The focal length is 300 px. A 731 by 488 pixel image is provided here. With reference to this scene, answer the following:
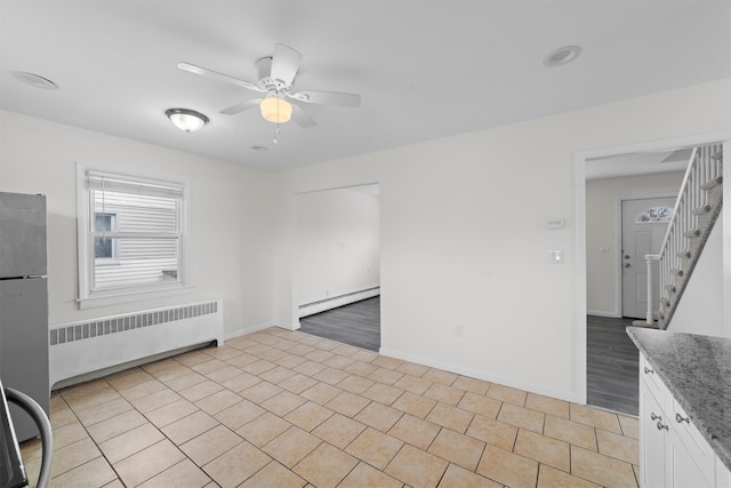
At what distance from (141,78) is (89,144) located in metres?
1.59

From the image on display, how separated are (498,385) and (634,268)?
162 inches

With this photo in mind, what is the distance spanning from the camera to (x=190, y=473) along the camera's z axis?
71.6 inches

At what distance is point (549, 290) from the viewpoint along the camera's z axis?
8.79 ft

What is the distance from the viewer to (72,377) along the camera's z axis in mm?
2877

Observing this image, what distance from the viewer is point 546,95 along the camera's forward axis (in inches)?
89.8

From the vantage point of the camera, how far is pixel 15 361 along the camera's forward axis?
2.01 meters

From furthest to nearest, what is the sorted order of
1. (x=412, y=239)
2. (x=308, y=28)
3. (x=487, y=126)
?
(x=412, y=239) → (x=487, y=126) → (x=308, y=28)

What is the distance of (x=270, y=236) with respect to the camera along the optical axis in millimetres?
4836

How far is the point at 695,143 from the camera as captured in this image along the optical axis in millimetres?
2150

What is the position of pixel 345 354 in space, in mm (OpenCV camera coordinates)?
(-246, 1362, 3646)

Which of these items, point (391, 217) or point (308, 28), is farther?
point (391, 217)

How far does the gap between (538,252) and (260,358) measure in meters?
3.22

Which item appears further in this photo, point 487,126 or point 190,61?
point 487,126

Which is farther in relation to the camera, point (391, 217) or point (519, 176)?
point (391, 217)

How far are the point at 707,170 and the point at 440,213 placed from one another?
246 centimetres

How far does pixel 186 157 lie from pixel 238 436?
3254 millimetres

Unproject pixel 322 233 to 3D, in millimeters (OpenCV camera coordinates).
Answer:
(-854, -205, 5918)

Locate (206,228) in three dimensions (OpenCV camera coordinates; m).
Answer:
(-2.14, -0.21, 3.98)

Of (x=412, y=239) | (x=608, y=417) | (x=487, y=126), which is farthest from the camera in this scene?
(x=412, y=239)

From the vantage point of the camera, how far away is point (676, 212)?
341 centimetres

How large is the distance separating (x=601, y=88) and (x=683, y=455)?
2278mm

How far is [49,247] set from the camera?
2746 millimetres
